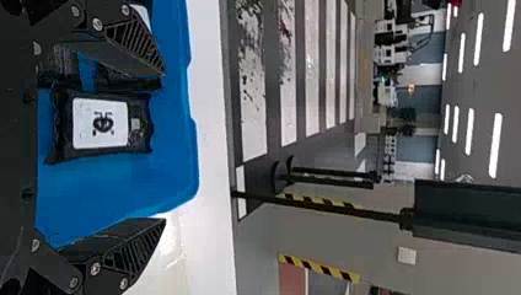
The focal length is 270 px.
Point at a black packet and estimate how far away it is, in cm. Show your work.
Location: (103, 125)
Endpoints: (54, 125), (151, 132)
Size in the image = √((151 − 54)² + (132 − 125)²) = 97 px
Actual size ≈ 12.2 cm
Distance = focal length × actual size ÷ size in the image = 270 × 12.2 ÷ 97 = 34.0 cm
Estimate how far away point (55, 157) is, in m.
0.29
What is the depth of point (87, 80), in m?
0.32
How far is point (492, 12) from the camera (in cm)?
566.2
